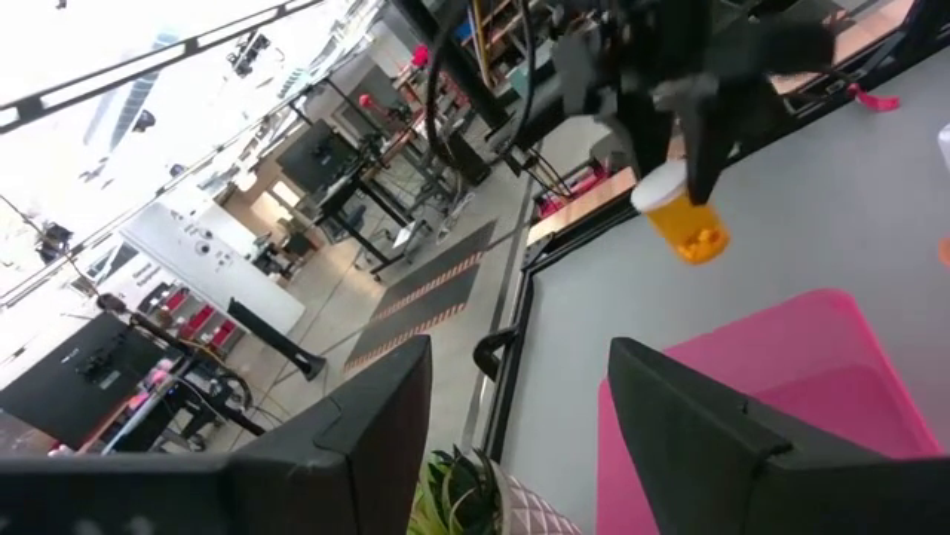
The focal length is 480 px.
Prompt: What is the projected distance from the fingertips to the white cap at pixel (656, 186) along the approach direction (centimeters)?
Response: 24.7 cm from the fingertips.

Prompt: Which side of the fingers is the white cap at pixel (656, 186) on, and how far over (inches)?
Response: Roughly 4.6 in right.

